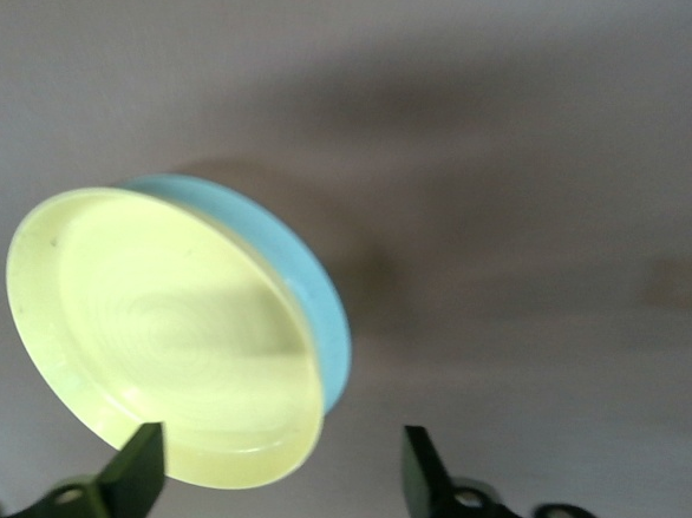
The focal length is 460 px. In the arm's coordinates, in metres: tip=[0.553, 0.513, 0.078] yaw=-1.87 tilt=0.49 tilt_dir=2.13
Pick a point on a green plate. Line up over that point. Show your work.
Green plate: pixel (308, 277)
Going straight down, the gripper lands at: (337, 338)
Error right in the image ~ -0.013 m
Error up in the image ~ 0.033 m
Image right, in the arm's axes = (cos(yaw), sin(yaw)) = (cos(-1.87), sin(-1.87)) = (-0.295, -0.956)
Image up, in the arm's axes = (-sin(yaw), cos(yaw)) = (0.956, -0.295)
Move = error right * image right + error up * image up = -0.013 * (-0.295, -0.956) + 0.033 * (0.956, -0.295) = (0.035, 0.003) m
Goal = tip + move = (0.553, 0.513) + (0.035, 0.003) = (0.588, 0.516) m
Length of the move = sqrt(0.035**2 + 0.003**2) = 0.035 m
Already lined up (within 0.02 m)? 0.035 >= 0.02, so no
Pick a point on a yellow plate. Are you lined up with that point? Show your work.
Yellow plate: pixel (161, 329)
Going straight down, the gripper lands at: (337, 338)
Error right in the image ~ -0.098 m
Error up in the image ~ -0.011 m
Image right, in the arm's axes = (cos(yaw), sin(yaw)) = (cos(-1.87), sin(-1.87)) = (-0.295, -0.956)
Image up, in the arm's axes = (-sin(yaw), cos(yaw)) = (0.956, -0.295)
Move = error right * image right + error up * image up = -0.098 * (-0.295, -0.956) + (-0.011) * (0.956, -0.295) = (0.018, 0.097) m
Goal = tip + move = (0.553, 0.513) + (0.018, 0.097) = (0.571, 0.610) m
Length of the move = sqrt(0.018**2 + 0.097**2) = 0.099 m
Lined up (within 0.02 m)? 0.099 >= 0.02, so no
